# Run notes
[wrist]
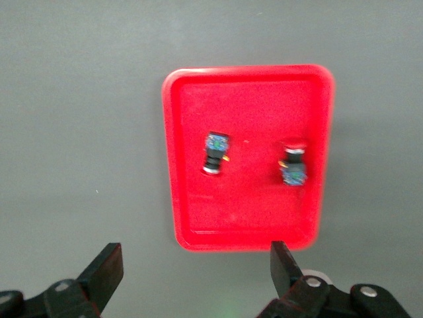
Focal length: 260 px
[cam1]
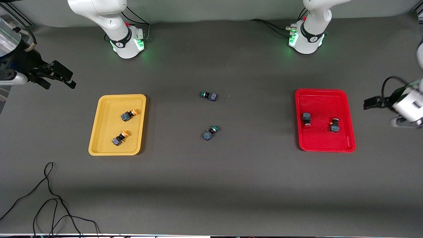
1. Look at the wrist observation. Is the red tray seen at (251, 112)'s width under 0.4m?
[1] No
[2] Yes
2
